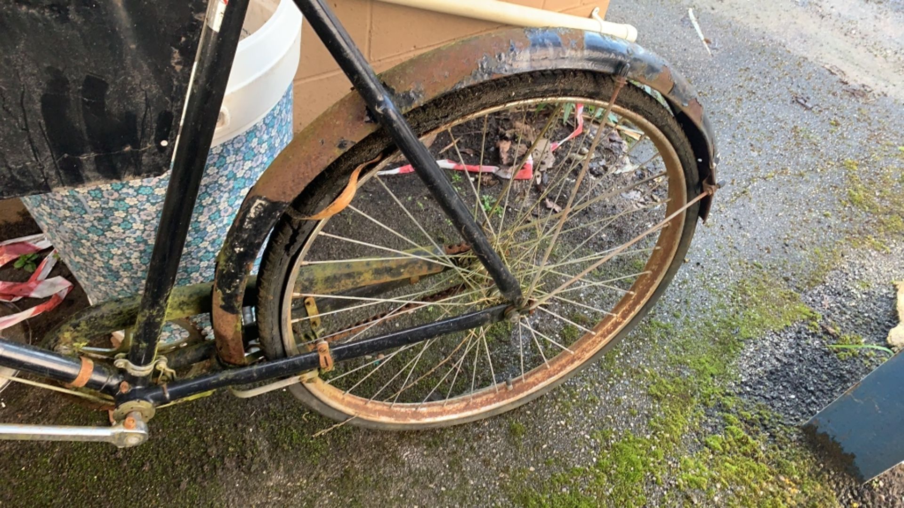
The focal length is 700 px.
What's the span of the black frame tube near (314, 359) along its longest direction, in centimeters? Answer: 43.2 centimeters
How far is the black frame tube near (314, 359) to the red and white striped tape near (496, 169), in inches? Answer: 26.6 inches
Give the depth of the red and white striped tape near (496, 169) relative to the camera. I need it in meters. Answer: 1.338 meters
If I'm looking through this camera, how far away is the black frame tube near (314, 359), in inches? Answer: 30.3 inches
